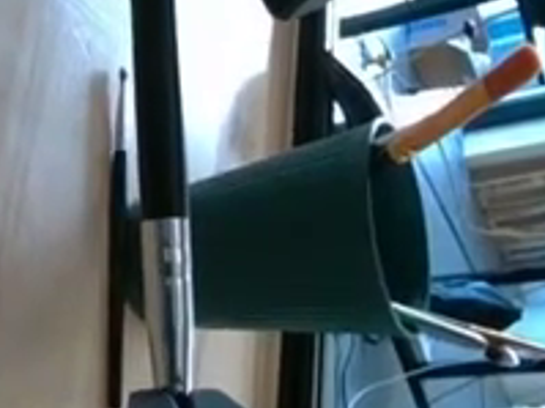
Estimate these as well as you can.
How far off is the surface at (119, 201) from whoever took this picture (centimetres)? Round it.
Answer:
Roughly 36 cm.
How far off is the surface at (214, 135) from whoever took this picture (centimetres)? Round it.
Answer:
The surface at (214, 135) sits about 46 cm away.
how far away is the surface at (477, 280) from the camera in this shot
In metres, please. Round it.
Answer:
I'd estimate 3.88 m.
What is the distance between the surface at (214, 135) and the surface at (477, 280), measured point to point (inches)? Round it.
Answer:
Close to 140 in.
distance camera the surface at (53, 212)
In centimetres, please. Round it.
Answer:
That's 32 cm.
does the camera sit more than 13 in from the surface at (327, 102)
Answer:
yes
